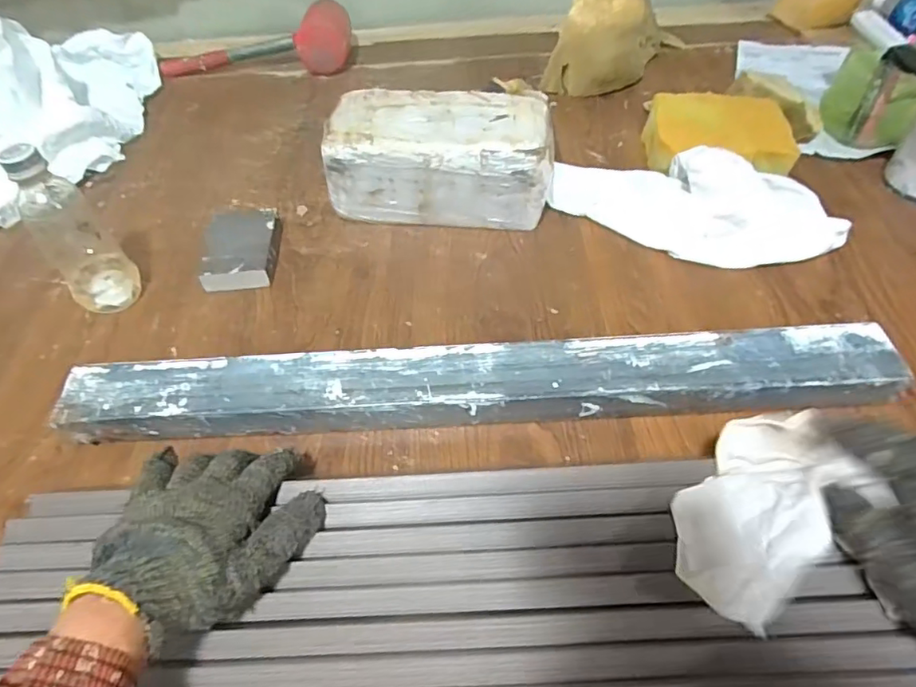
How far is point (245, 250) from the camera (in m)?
0.57
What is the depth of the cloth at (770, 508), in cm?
32.5
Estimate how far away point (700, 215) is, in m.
0.53
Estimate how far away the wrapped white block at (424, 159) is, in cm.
59.7
